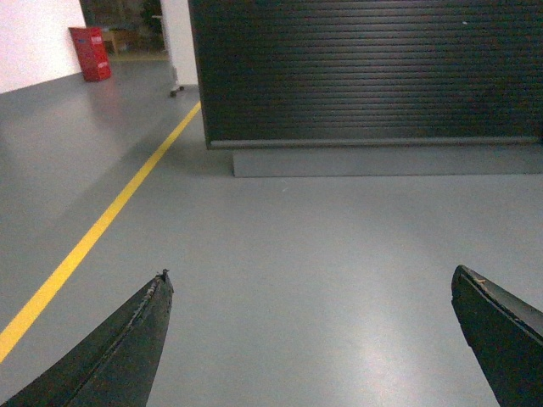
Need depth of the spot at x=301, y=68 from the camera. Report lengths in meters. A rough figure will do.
1.21 m
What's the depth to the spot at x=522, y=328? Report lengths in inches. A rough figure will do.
3 in
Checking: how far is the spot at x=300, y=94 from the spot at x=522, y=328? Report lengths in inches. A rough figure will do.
50 in
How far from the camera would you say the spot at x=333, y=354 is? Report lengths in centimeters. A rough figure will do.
72 cm
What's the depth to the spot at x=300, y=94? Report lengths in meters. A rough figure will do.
1.25 m
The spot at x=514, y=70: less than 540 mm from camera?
no
